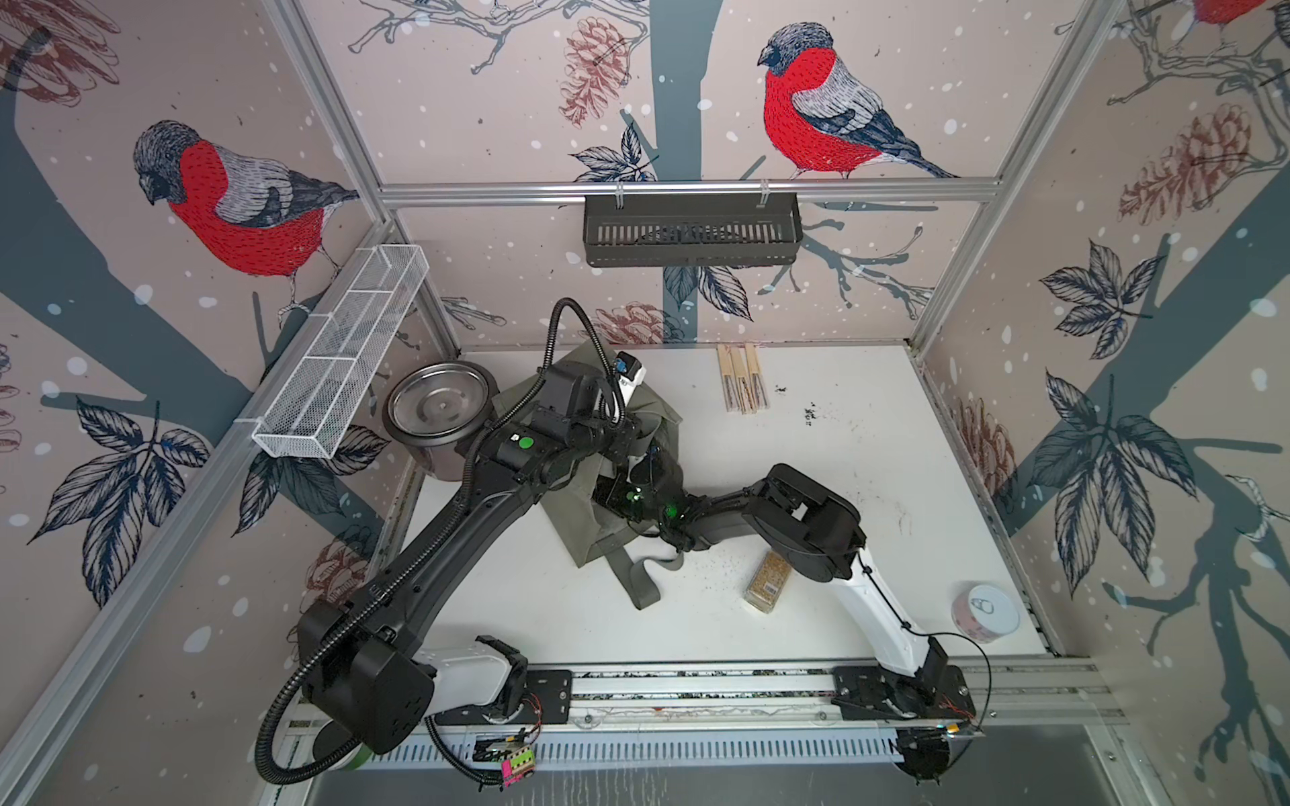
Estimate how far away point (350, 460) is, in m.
0.895
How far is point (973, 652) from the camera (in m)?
0.703
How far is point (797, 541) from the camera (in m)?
0.566
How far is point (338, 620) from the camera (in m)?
0.401
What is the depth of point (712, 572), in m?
0.874
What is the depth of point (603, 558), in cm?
88.2
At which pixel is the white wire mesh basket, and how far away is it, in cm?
(359, 323), 84.5 cm
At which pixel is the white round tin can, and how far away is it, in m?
(980, 613), 0.774 m
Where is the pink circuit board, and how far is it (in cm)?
(516, 759), 67.9 cm
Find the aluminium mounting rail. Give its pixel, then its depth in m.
(1010, 694), 0.763 m
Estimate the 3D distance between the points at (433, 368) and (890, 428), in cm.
96.9
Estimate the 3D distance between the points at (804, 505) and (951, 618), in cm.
41.7
